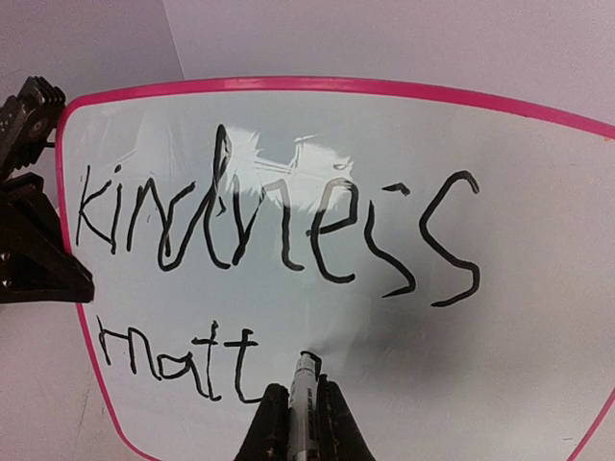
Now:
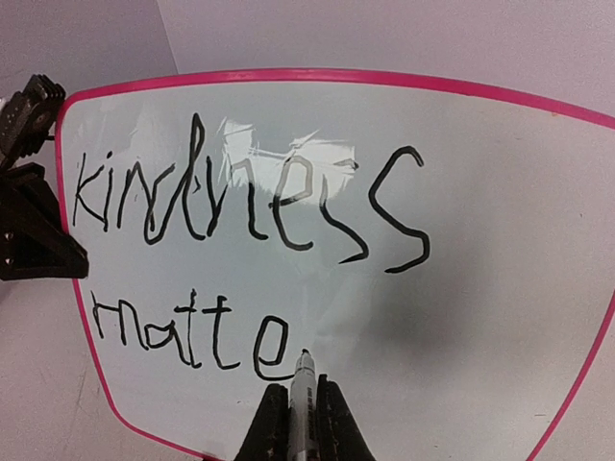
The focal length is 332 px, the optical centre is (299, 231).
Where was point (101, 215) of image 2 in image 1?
[108, 236]
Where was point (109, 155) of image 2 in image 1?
[117, 168]
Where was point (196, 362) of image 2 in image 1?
[215, 395]
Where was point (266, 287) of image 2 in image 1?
[299, 321]
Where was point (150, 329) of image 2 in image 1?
[164, 360]
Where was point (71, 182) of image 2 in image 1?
[74, 198]
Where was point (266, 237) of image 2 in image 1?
[302, 268]
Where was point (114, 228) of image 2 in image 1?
[123, 250]
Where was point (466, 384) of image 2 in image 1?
[501, 414]
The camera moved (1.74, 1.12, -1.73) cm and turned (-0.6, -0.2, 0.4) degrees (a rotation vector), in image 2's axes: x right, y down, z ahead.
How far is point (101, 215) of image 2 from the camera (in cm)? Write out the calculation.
In image 1: (108, 236)
Lens distortion: too large to triangulate
Depth: about 18.0 cm
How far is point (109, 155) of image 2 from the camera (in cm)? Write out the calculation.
In image 1: (117, 168)
Lens distortion: too large to triangulate
Depth: about 16.7 cm
